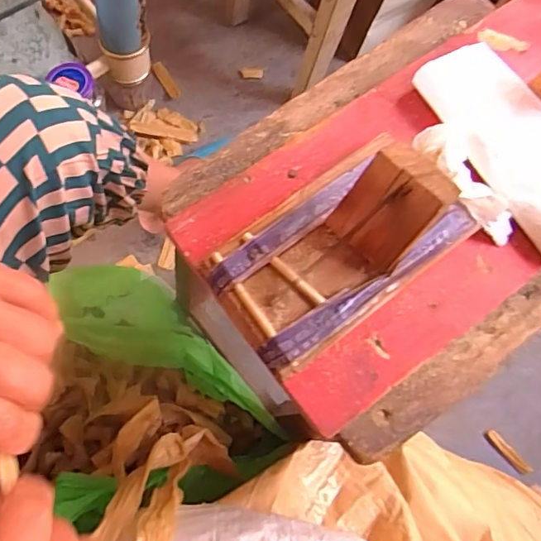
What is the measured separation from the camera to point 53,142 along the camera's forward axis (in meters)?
0.354

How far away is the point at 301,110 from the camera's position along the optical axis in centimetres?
39.7

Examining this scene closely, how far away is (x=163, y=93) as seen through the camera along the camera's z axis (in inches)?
34.41

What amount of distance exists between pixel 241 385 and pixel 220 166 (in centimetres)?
26.6

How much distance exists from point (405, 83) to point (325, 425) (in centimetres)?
25.7

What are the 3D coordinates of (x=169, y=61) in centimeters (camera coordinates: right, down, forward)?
(-19.5, -39.4, 89.7)

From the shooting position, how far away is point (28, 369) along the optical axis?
0.220 meters

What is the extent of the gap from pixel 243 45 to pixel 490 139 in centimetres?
66.4

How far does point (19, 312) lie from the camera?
228 mm

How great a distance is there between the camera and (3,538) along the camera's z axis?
0.185 m

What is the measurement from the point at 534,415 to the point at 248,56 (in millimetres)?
714

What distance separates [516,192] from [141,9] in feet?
1.797

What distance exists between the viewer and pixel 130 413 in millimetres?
513

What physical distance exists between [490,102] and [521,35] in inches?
4.03

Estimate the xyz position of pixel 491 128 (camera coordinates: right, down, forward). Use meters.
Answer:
(0.141, -0.099, 0.379)

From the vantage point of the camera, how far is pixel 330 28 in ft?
2.389

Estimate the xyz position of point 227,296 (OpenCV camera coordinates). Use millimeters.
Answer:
(-31, 15, 316)

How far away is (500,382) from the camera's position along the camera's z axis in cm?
82.5
